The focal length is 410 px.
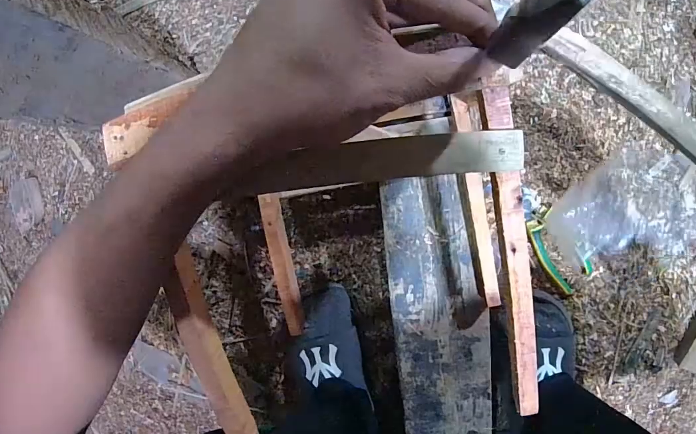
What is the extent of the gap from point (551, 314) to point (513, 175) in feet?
1.120

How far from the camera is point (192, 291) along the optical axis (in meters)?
0.254

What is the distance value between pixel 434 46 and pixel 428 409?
0.430 meters

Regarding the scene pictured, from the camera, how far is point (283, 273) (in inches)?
17.19

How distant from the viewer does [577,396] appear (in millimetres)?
368

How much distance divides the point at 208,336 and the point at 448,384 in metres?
0.322

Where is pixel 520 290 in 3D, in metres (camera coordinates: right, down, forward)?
(0.101, 0.043, 0.223)

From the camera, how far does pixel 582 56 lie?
0.133 m

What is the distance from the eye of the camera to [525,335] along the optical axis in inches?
9.00

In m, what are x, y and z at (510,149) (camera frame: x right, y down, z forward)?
(0.082, -0.037, 0.198)

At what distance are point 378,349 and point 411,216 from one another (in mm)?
204

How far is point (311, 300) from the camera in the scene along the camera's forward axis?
54.4 cm

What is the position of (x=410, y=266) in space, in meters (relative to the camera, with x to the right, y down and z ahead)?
(0.070, 0.055, 0.451)

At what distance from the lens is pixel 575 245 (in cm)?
46.4

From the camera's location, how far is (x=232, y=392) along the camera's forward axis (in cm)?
26.6

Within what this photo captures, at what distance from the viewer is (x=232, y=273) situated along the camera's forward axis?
22.03 inches

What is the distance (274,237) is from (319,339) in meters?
0.160
